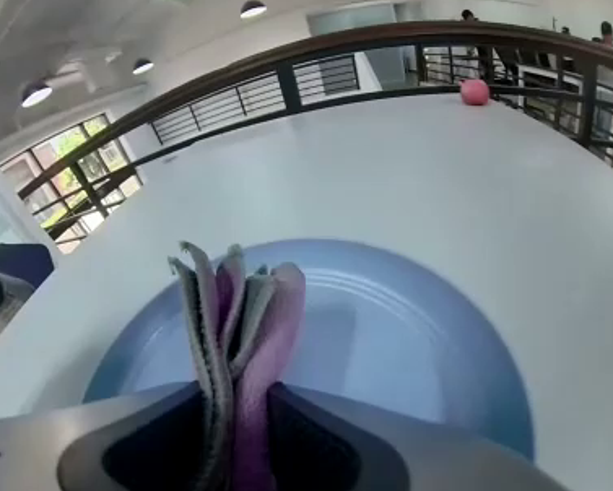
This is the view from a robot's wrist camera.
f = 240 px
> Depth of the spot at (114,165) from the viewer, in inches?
188.5 in.
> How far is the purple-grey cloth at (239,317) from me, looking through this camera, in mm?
99 mm.
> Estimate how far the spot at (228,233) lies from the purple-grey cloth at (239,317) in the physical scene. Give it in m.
0.222 m.
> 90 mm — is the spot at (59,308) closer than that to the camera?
No.
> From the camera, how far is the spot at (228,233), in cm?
30.4 cm.
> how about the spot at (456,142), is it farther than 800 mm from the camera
No.
